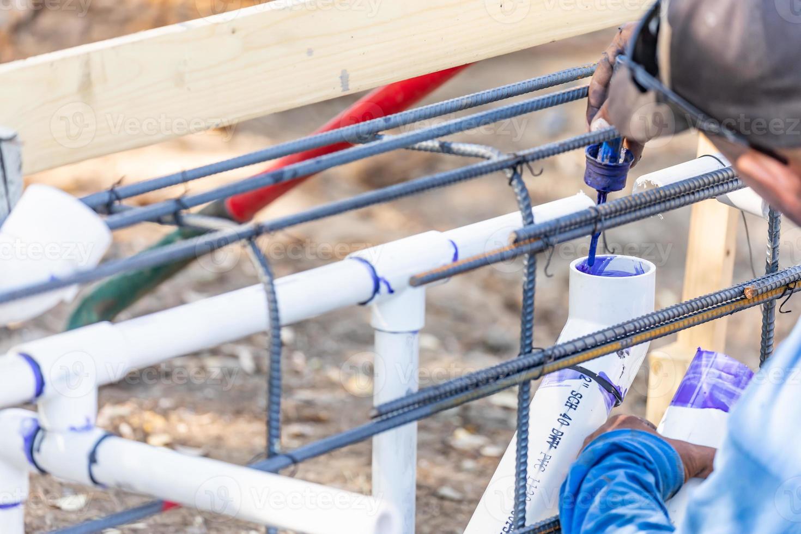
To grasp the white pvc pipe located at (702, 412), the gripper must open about 0.05 meters.
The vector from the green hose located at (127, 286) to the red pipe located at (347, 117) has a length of 0.46 meters.
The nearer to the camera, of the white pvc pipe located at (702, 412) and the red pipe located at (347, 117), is the white pvc pipe.
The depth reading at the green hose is 1.72 meters.
